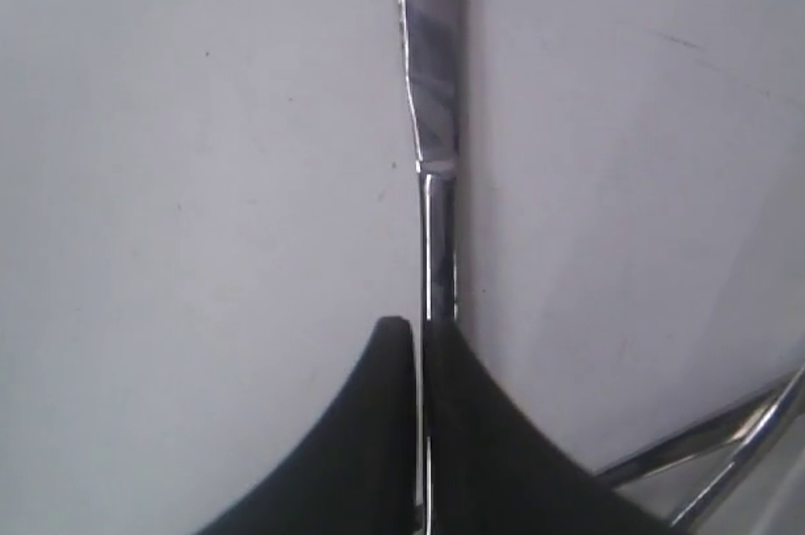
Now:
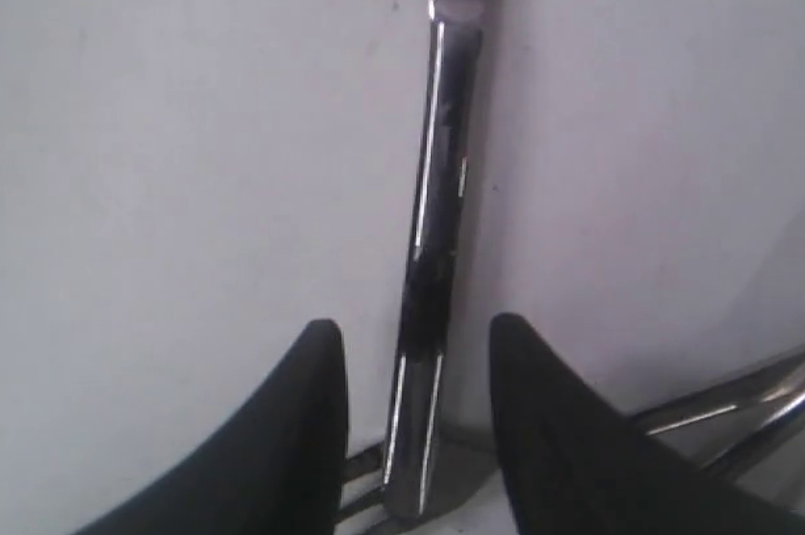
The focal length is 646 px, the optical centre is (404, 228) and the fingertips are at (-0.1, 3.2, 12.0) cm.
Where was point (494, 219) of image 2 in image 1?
[487, 316]
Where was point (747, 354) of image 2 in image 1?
[703, 405]
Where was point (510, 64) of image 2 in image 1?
[481, 200]
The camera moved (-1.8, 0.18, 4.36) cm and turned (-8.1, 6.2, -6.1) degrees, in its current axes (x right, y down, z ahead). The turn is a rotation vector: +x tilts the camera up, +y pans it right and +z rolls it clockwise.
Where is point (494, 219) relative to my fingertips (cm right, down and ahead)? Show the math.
Match in image 1: (487, 316)
Lens distortion: small
Corrected for the turn = (487, 316) rotated by (8.1, -6.2, 6.1) degrees = (411, 228)
Shift in x = 411 - 494 = -83 px
Pixels from centre = 411 - 404 = 7 px
Depth = (focal length * move right - pixels from centre * move ahead) / shift = (646 * (-1.8) - 7 * 4.36) / (-83) = (-1162.8 - 30.52) / (-83) = -1193.32 / (-83) = 14.4 cm
Right of the camera = (x - centre x) * depth / focal length = (494 - 404) * 14.4 / 646 = 2.0 cm
Down from the camera = (y - centre y) * depth / focal length = (219 - 228) * 14.4 / 646 = -0.2 cm
From the fingertips = (right, down, depth) - fingertips = (2.0, -0.2, 14.4) - (-0.1, 3.2, 12.0) = (2.1, -3.4, 2.4) cm
Between the fingers? no
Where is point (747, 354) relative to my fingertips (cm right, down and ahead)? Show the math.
Match in image 1: (703, 405)
Lens distortion: small
Corrected for the turn = (703, 405) rotated by (8.1, -6.2, 6.1) degrees = (600, 330)
Shift in x = 600 - 747 = -147 px
Pixels from centre = 600 - 404 = 196 px
Depth = (focal length * move right - pixels from centre * move ahead) / shift = (646 * (-1.8) - 196 * 4.36) / (-147) = (-1162.8 - 854.56) / (-147) = -2017.36 / (-147) = 13.7 cm
Right of the camera = (x - centre x) * depth / focal length = (747 - 404) * 13.7 / 646 = 7.3 cm
Down from the camera = (y - centre y) * depth / focal length = (354 - 228) * 13.7 / 646 = 2.7 cm
From the fingertips = (right, down, depth) - fingertips = (7.3, 2.7, 13.7) - (-0.1, 3.2, 12.0) = (7.4, -0.5, 1.7) cm
Between the fingers? no
